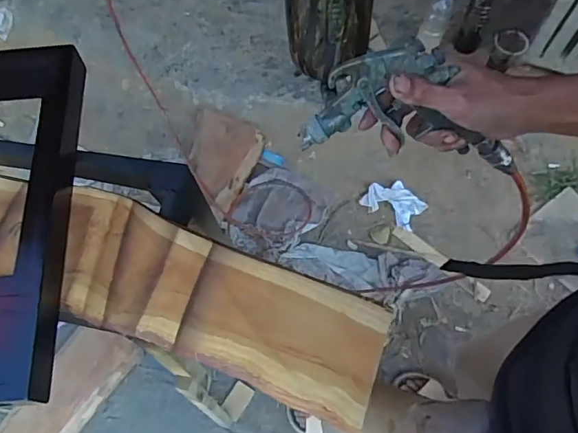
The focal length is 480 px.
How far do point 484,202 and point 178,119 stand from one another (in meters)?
1.008

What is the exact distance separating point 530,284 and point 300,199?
27.40 inches

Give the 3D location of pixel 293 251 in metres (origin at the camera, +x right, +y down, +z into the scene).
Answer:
(0.012, 0.105, 1.459)

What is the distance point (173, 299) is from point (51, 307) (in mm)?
153

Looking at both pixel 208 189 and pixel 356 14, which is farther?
pixel 208 189

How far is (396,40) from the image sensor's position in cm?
164.5

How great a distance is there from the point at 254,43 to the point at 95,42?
575mm

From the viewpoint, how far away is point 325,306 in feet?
1.996

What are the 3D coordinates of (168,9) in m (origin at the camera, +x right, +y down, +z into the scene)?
(-0.448, -0.768, 1.759)

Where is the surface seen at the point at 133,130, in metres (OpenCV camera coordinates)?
(-0.557, -0.310, 1.699)

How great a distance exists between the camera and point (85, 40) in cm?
169.6

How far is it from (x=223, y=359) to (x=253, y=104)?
1.179 m

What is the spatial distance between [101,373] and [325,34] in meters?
1.150

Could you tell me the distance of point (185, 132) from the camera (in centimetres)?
162.4

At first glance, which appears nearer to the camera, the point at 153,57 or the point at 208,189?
the point at 208,189

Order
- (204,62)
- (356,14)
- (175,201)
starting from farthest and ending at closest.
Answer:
(204,62), (175,201), (356,14)

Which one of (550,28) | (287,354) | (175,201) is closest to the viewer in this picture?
(287,354)

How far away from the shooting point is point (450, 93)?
42.3cm

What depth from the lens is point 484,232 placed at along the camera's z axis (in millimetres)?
1460

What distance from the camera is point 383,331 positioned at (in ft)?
1.961

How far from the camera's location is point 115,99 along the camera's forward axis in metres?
1.669

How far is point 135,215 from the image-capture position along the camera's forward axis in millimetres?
658

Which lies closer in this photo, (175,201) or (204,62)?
(175,201)
